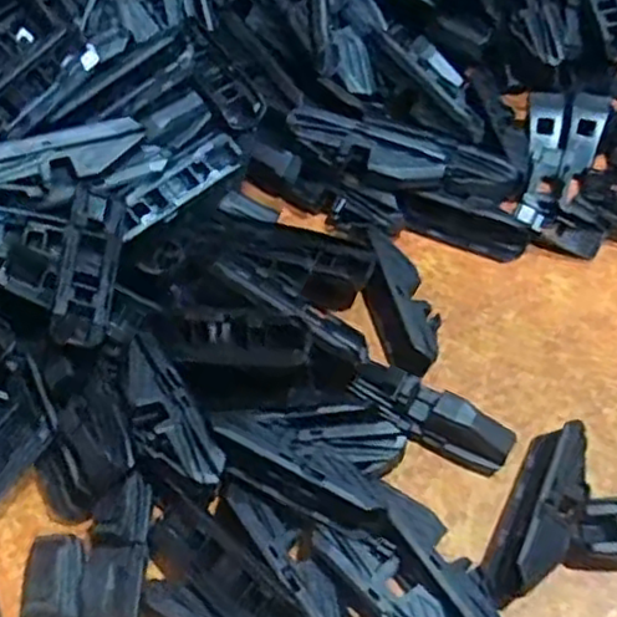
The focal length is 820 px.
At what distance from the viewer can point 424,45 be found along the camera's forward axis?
1.387 ft

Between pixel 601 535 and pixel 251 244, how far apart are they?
0.18 m

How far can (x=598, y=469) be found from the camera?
31.9 centimetres

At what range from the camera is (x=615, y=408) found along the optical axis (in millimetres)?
332

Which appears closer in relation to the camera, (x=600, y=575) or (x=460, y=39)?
(x=600, y=575)

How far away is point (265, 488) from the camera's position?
299 mm

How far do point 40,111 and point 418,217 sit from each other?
0.17 meters

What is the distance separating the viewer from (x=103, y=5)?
394 millimetres

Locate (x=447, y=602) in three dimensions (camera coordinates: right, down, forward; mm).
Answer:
(48, 102, 279)

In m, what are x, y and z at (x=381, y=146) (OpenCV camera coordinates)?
(0.032, -0.071, 0.365)

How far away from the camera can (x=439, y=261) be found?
377 mm

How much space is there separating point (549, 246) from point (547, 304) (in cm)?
2.9

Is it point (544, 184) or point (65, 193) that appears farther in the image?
point (544, 184)

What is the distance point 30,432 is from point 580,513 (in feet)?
0.69

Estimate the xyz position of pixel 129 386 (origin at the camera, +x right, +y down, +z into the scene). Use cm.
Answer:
(-6.9, 3.0, 31.5)

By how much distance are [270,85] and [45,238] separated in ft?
0.40

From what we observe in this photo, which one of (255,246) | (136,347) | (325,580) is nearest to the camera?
(325,580)

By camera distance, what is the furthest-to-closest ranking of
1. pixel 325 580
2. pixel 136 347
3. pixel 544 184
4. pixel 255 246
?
1. pixel 544 184
2. pixel 255 246
3. pixel 136 347
4. pixel 325 580

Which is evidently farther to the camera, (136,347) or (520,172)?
(520,172)

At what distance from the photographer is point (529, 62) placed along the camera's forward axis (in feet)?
1.34

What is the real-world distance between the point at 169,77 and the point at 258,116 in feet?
0.14

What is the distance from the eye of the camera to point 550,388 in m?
0.34

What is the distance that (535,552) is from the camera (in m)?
0.28
